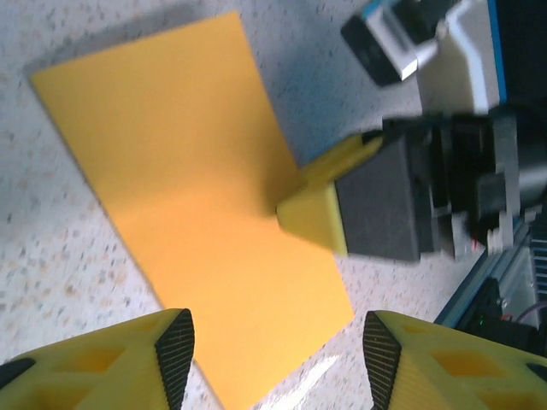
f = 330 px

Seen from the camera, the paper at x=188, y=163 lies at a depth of 171 millimeters.
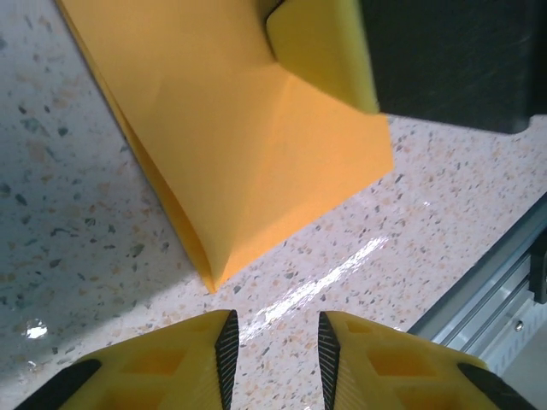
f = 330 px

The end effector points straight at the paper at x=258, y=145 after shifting 7 millimeters to the left and 40 millimeters up.
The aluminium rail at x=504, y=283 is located 244 millimeters from the end effector's fingertips.
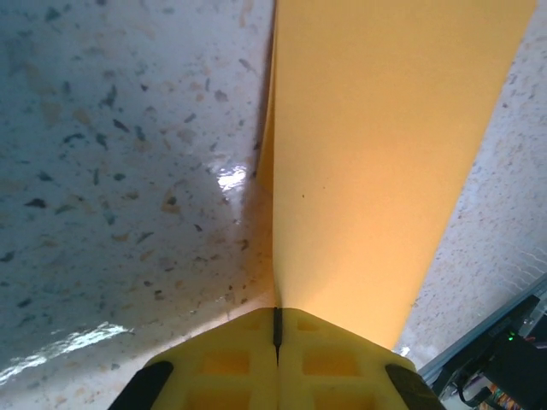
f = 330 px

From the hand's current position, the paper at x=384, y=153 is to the right.
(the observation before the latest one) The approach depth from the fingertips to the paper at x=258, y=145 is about 40 millimeters.
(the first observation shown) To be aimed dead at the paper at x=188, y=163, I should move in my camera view up.
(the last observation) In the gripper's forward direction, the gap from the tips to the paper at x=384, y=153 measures 30 millimeters.
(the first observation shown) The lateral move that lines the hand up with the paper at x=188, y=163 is 47 millimeters to the left.
